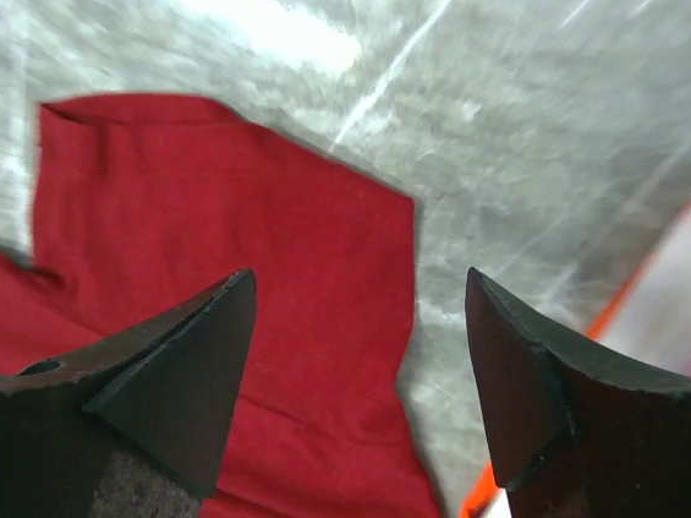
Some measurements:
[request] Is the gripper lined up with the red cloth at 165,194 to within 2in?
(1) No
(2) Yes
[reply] 1
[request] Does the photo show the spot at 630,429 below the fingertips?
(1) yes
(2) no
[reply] 1
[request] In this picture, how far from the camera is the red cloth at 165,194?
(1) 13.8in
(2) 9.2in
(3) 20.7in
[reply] 2
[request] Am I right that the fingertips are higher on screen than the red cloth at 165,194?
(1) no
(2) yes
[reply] 1
